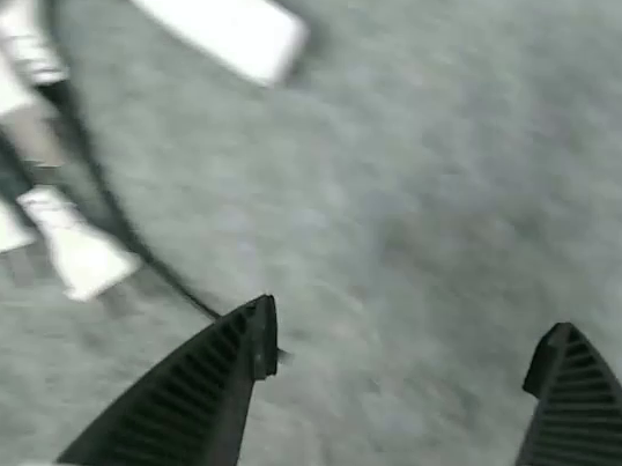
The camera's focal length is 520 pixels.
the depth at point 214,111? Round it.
It's about 19 centimetres away.
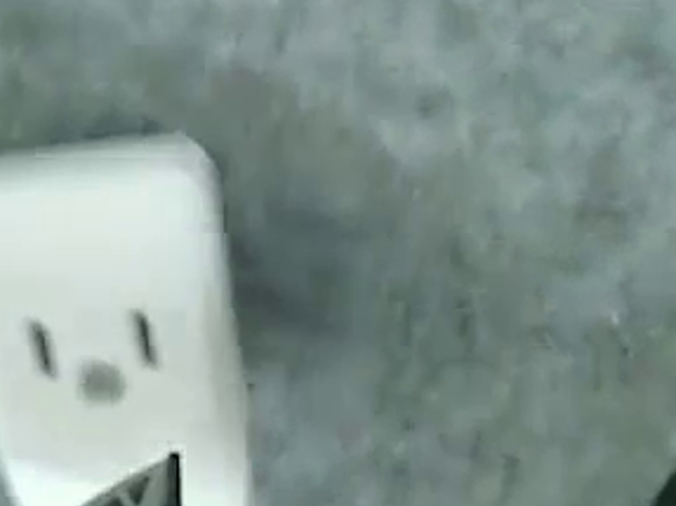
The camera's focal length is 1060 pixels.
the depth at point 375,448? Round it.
It's about 15 centimetres away.
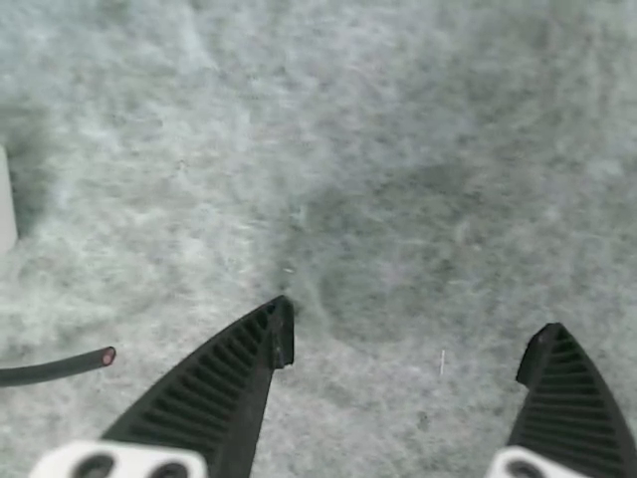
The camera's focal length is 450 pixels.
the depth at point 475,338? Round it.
It's about 13 centimetres away.
